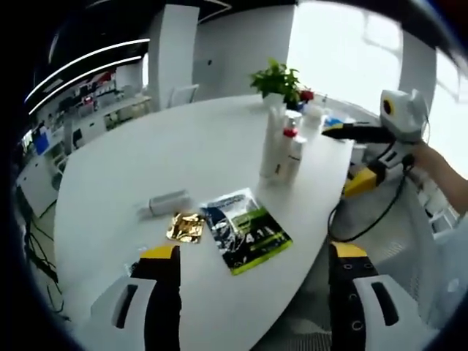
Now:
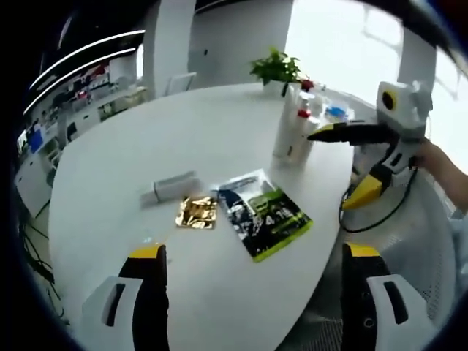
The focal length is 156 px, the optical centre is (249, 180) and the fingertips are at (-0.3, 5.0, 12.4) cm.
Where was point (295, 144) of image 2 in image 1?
[282, 162]
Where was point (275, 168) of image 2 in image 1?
[261, 187]
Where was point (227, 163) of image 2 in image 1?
[218, 181]
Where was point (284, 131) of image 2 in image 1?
[269, 151]
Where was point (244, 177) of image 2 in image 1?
[232, 195]
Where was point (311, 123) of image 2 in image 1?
[297, 142]
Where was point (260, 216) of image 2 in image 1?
[242, 234]
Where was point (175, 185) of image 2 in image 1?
[168, 202]
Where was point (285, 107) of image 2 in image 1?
[269, 128]
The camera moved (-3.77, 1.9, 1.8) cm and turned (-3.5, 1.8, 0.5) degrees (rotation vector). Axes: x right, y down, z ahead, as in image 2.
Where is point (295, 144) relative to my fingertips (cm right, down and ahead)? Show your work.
Same point in image 1: (282, 162)
Lens distortion: too large to triangulate
Depth ≈ 32.4 cm
Right of the camera ≈ 10.0 cm
Down from the camera ≈ -7.9 cm
From the fingertips = (right, down, depth) - fingertips = (10.0, -7.9, 32.4) - (-0.3, 5.0, 12.4) = (10.3, -12.9, 20.0) cm
If I closed now, would that point be between the fingertips? no
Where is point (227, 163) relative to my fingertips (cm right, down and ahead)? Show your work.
Same point in image 1: (218, 181)
Lens distortion: too large to triangulate
Depth ≈ 34.0 cm
Right of the camera = (x - centre x) * depth / focal length = (227 - 249) * 34.0 / 156 = -4.8 cm
Down from the camera = (y - centre y) * depth / focal length = (163 - 180) * 34.0 / 156 = -3.7 cm
From the fingertips = (right, down, depth) - fingertips = (-4.8, -3.7, 34.0) - (-0.3, 5.0, 12.4) = (-4.5, -8.7, 21.6) cm
If I closed now, would that point be between the fingertips? no
